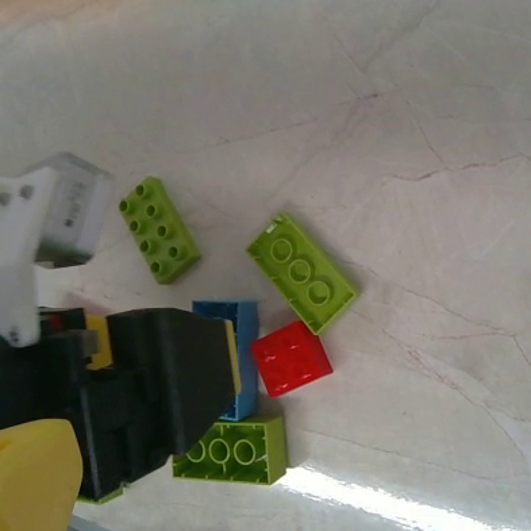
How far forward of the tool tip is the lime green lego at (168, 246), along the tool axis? Roughly 225 millimetres.
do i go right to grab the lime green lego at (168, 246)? no
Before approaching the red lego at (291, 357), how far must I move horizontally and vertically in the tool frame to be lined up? It's 11 millimetres left and 103 millimetres down in the gripper's frame.
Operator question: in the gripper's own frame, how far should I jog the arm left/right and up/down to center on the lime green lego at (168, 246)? It's 88 millimetres left and 73 millimetres down.
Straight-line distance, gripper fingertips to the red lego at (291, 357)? Something like 187 millimetres.
